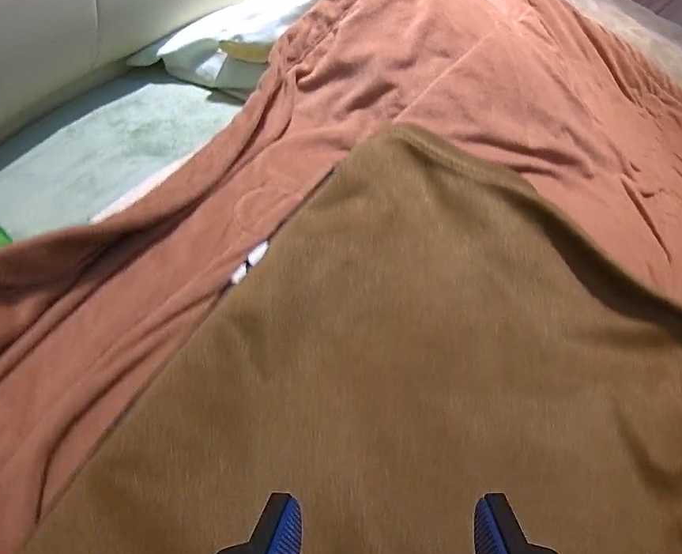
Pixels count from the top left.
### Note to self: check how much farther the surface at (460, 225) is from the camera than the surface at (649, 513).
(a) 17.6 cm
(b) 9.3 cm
b

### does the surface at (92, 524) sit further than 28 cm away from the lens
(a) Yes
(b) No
b

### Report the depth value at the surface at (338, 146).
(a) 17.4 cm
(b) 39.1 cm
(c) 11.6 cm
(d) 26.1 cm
b

